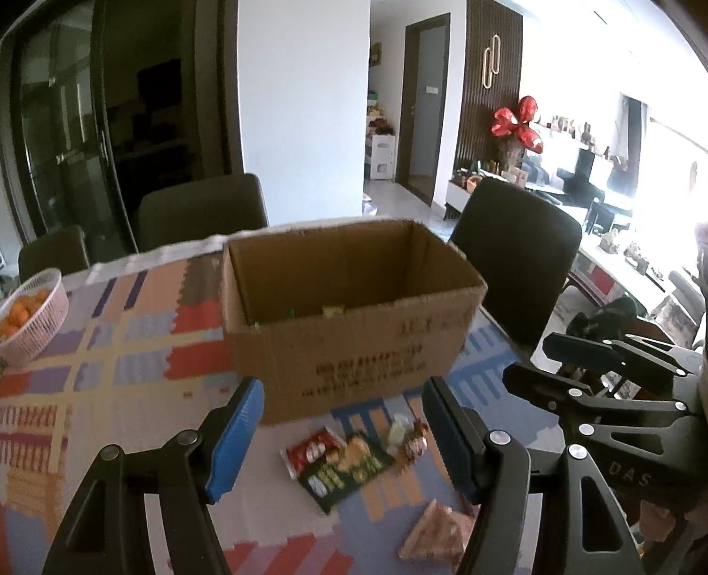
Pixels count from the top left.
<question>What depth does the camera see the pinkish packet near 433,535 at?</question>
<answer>0.173 m</answer>
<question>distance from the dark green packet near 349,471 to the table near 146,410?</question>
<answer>0.258 m</answer>
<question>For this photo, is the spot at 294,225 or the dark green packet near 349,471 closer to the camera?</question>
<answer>The dark green packet near 349,471</answer>
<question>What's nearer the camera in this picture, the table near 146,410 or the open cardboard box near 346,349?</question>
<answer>The open cardboard box</answer>
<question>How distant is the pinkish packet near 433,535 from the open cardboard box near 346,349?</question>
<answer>0.187 m</answer>
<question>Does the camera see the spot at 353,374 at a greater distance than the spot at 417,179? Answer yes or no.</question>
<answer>No</answer>
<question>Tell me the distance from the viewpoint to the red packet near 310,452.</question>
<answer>0.241 m</answer>
